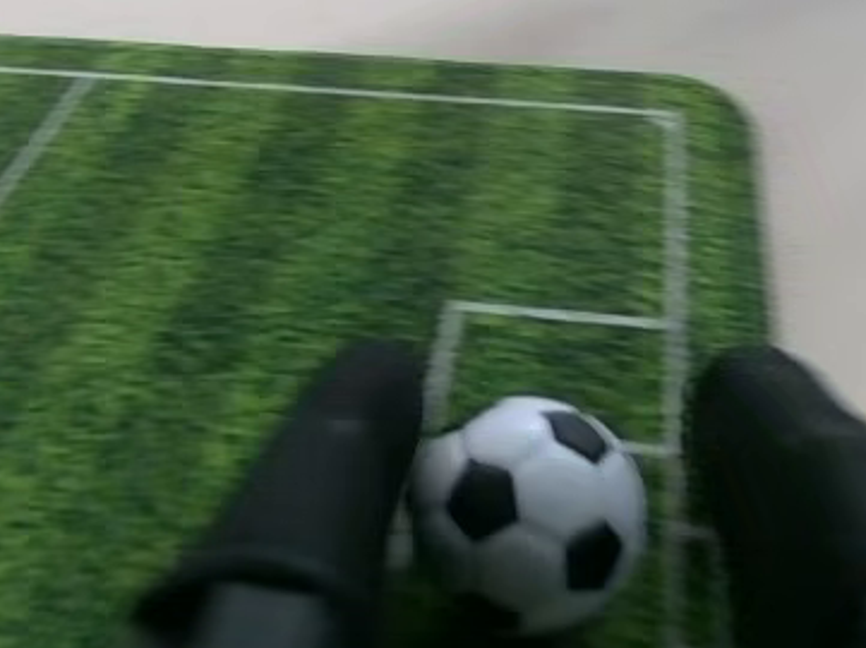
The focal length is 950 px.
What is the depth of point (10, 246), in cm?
15.3
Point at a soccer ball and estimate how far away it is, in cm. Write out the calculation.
Pixel: (526, 512)
Endpoints: (430, 440), (627, 572)
Size in the image = sqrt((627 - 430)^2 + (572 - 440)^2) = 237 px
True size ≈ 2.7 cm
Distance = focal length * true size / size in the image = 950 * 2.7 / 237 = 10.8 cm
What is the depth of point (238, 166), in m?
0.17
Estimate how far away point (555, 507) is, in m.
0.10
